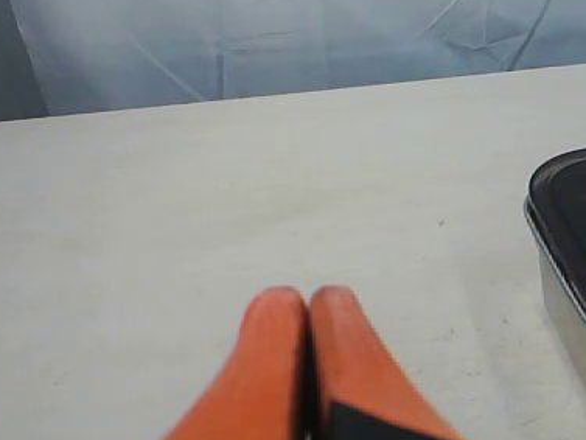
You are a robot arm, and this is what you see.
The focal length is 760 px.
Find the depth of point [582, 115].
0.588m
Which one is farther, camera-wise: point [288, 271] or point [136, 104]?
point [136, 104]
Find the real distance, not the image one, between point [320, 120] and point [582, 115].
0.206m
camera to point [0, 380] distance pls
0.415m
